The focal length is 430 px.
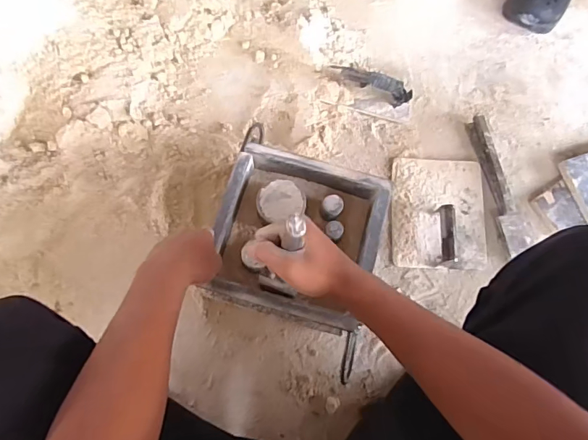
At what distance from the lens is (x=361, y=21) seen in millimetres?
880

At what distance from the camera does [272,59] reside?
2.790ft

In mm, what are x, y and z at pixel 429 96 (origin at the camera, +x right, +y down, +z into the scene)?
(268, -244, 856)

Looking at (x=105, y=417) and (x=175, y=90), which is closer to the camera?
(x=105, y=417)

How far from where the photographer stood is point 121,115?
0.76 meters

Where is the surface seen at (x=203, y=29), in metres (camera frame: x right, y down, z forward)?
(-0.175, -0.371, 0.842)

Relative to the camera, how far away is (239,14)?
2.818 feet

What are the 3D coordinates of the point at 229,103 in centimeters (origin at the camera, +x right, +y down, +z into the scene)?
(-12.4, -22.4, 82.8)

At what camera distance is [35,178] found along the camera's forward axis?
2.432 feet

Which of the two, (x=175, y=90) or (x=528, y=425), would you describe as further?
(x=175, y=90)

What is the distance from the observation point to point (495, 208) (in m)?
0.78

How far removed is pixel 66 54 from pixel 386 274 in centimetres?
68.8

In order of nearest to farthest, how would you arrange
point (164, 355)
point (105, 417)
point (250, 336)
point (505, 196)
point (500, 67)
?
point (105, 417)
point (164, 355)
point (250, 336)
point (505, 196)
point (500, 67)

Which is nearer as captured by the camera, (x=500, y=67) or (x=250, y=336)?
(x=250, y=336)

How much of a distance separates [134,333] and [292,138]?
1.706 ft

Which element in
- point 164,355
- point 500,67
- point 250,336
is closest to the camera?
point 164,355

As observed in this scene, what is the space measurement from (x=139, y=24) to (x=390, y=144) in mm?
526

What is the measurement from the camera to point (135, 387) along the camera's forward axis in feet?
1.06

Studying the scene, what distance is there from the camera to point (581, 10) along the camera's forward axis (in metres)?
0.90

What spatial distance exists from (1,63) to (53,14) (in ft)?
0.40

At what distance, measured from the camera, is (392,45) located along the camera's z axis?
87.0 centimetres

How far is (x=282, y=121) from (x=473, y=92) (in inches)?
15.18

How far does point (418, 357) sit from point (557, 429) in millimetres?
109
